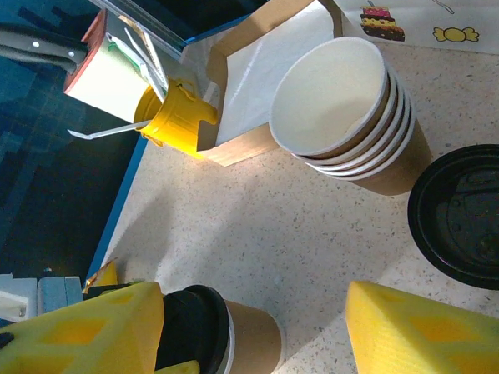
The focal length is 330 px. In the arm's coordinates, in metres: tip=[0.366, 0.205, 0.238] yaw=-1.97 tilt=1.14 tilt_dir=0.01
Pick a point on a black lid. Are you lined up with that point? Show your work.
Black lid: pixel (461, 199)
Going straight down, the gripper lands at: (456, 337)
Offset right in the image ≈ 0.039 m
Offset up in the image ≈ 0.086 m
Image right, in the arm's axes = (cos(yaw), sin(yaw)) = (cos(-1.97), sin(-1.97)) = (-0.389, -0.921)
Image up, in the arm's axes = (-sin(yaw), cos(yaw)) = (0.921, -0.389)
Move = offset right × image right + offset up × image up = 0.039 × (-0.389, -0.921) + 0.086 × (0.921, -0.389) = (0.064, -0.069) m
Goal = tip + move = (0.366, 0.205) + (0.064, -0.069) = (0.430, 0.136) m
Distance to move = √(0.064² + (-0.069)²) = 0.094 m
Lined up (within 0.02 m)? 0.094 ≥ 0.02, so no
